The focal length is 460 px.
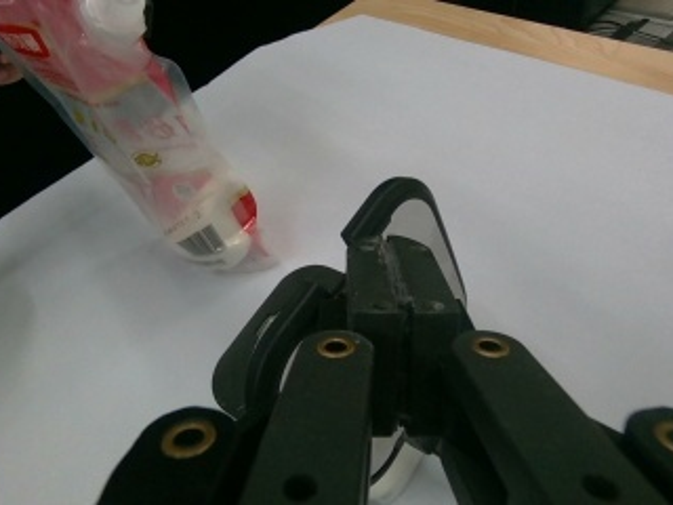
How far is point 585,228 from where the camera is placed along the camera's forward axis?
27.2 centimetres

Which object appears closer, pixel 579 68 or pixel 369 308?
pixel 369 308

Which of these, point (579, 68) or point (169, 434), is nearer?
point (169, 434)

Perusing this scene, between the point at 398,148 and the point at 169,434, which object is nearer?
the point at 169,434

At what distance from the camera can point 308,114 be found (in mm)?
429

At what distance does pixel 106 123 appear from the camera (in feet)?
0.751

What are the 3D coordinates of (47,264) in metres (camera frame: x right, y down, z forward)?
(-0.251, 0.010, 0.402)

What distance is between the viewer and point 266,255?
0.320m

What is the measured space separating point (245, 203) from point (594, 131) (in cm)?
24.8

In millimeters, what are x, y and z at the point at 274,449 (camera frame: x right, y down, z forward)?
(-7, 23, 53)

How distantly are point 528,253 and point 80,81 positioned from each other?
0.256 metres

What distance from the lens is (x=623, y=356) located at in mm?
222

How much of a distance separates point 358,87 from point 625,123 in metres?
0.228

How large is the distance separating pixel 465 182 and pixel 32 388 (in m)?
0.337

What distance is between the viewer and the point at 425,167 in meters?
0.343

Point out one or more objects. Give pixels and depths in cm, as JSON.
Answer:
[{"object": "white jar", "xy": [385, 482], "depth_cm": 21.1}]

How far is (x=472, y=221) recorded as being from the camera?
30.0 centimetres

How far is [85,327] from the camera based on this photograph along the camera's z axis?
0.343 meters
